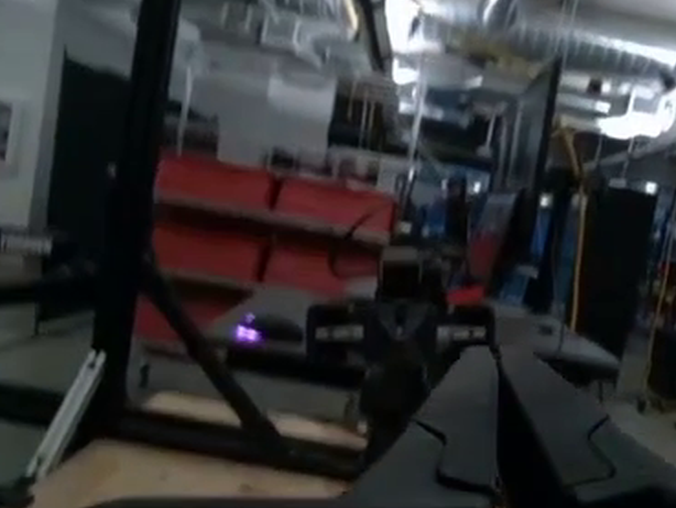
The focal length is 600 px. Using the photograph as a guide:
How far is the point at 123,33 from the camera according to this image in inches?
199.15

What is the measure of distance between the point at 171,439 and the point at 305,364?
358mm

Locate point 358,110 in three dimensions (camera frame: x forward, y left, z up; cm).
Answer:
(505.8, -18.8, 119.6)

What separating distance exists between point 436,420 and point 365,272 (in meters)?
2.626

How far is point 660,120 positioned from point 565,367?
5024 mm

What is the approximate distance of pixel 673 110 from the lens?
498.8 cm

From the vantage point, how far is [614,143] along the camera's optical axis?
5.318 metres

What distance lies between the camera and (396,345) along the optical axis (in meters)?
0.533

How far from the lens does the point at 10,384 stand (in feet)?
2.789

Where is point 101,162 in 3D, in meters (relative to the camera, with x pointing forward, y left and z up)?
(3.725, 1.366, 0.534)

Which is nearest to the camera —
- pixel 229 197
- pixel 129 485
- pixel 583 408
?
pixel 583 408

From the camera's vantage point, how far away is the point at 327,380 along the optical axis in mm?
1103

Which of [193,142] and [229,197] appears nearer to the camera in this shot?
[229,197]

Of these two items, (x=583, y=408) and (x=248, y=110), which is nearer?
(x=583, y=408)

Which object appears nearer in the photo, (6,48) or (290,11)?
(6,48)

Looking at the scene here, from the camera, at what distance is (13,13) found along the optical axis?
15.166 feet

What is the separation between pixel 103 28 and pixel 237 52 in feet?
3.326

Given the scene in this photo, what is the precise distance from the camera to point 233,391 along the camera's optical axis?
76.0cm

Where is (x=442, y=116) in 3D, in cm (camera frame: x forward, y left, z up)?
(508.9, -91.2, 118.1)

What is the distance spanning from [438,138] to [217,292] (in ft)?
9.521

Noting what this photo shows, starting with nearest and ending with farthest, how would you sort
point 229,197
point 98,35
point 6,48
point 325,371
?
point 325,371, point 229,197, point 6,48, point 98,35

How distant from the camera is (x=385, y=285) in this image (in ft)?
2.023

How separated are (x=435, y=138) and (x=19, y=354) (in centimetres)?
339.9
